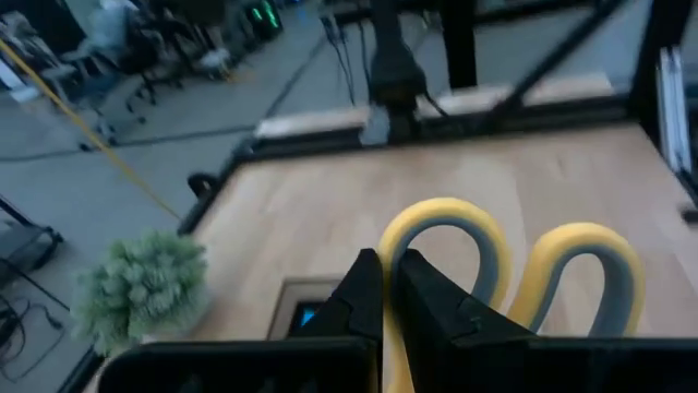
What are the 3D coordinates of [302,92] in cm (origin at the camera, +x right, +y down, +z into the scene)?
(-45.1, -98.7, 323.8)

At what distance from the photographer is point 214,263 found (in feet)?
1.815

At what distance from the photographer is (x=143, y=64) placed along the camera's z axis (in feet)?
13.823

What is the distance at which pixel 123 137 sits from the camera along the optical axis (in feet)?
11.998

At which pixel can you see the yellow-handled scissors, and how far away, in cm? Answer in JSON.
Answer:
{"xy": [496, 262], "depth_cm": 10.0}

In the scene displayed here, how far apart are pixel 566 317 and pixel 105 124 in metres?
4.508

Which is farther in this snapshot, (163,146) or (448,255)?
(163,146)

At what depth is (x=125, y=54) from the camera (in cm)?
407.7

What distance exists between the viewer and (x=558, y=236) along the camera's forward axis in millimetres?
98

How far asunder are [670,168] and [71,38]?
5.383m

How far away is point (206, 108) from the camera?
3612 millimetres

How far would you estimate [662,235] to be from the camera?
0.390 metres

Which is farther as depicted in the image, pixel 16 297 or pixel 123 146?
pixel 123 146

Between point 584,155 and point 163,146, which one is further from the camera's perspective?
point 163,146

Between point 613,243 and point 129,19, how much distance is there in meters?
5.151

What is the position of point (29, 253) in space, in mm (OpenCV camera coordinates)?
(-2124, 355, 2306)

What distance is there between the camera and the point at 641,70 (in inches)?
19.30

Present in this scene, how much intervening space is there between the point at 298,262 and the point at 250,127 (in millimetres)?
2720
